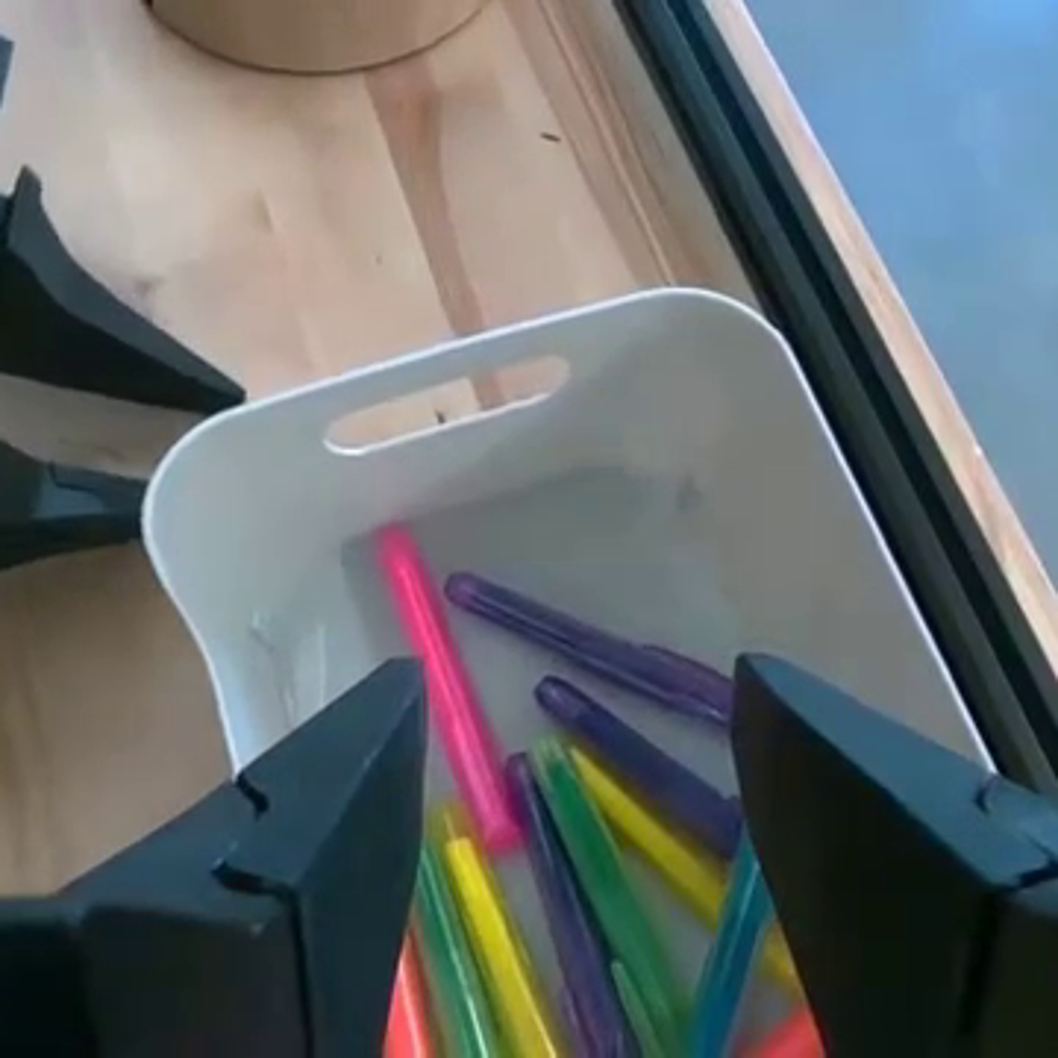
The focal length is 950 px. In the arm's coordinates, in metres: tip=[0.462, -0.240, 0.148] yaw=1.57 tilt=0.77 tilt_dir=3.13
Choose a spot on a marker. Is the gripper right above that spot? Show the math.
Marker: at (465, 736)
Where the gripper would land: (535, 826)
Offset right in the image ≈ -0.018 m
Offset up in the image ≈ 0.022 m
Image right, in the arm's axes = (cos(yaw), sin(yaw)) = (cos(1.57), sin(1.57)) = (0.001, 1.000)
Image up, in the arm's axes = (-sin(yaw), cos(yaw)) = (-1.000, 0.001)
Move = offset right × image right + offset up × image up = -0.018 × (0.001, 1.000) + 0.022 × (-1.000, 0.001) = (-0.022, -0.018) m
Goal = tip + move = (0.462, -0.240) + (-0.022, -0.018) = (0.440, -0.258) m
Length of the move = √((-0.022)² + (-0.018)²) = 0.028 m
Lined up (within 0.02 m)? 0.028 ≥ 0.02, so no
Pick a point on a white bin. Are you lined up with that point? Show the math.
White bin: at (648, 498)
Where the gripper would land: (535, 826)
Offset right in the image ≈ 0.031 m
Offset up in the image ≈ 0.088 m
Image right, in the arm's axes = (cos(yaw), sin(yaw)) = (cos(1.57), sin(1.57)) = (0.001, 1.000)
Image up, in the arm's axes = (-sin(yaw), cos(yaw)) = (-1.000, 0.001)
Move = offset right × image right + offset up × image up = 0.031 × (0.001, 1.000) + 0.088 × (-1.000, 0.001) = (-0.088, 0.031) m
Goal = tip + move = (0.462, -0.240) + (-0.088, 0.031) = (0.374, -0.209) m
Length of the move = √((-0.088)² + 0.031²) = 0.093 m
Lined up (within 0.02 m)? 0.093 ≥ 0.02, so no
